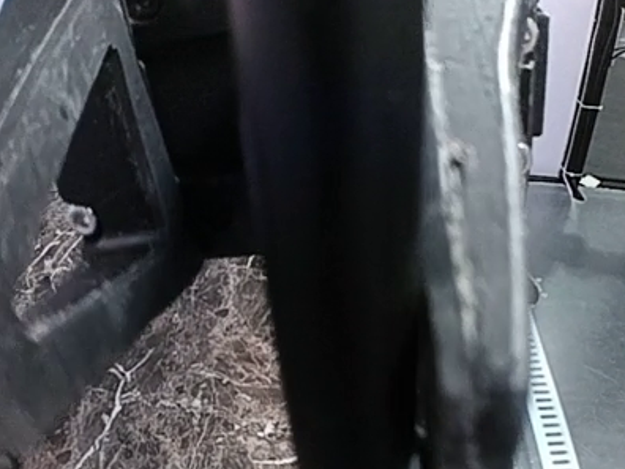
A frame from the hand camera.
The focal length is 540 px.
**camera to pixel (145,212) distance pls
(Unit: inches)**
3.8 in.

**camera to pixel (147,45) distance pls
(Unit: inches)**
3.7 in.

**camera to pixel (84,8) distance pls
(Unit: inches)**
2.9 in.

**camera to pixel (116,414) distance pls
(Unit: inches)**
19.7 in.

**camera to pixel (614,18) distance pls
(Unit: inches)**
27.6 in.

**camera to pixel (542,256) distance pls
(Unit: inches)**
27.8 in.

